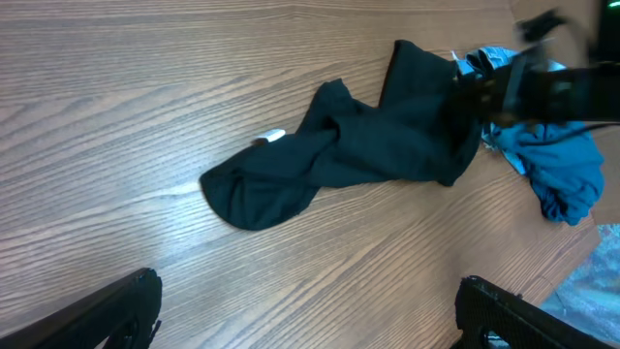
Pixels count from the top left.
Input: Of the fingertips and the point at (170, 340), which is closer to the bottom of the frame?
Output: The point at (170, 340)
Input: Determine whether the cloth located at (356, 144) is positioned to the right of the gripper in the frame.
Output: Yes
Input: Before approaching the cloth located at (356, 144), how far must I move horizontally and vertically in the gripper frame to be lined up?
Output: 0.063 m to the right, 0.084 m down
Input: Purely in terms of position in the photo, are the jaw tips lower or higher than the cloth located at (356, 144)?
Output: Lower
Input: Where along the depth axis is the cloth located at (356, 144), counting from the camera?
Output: 0.441 m
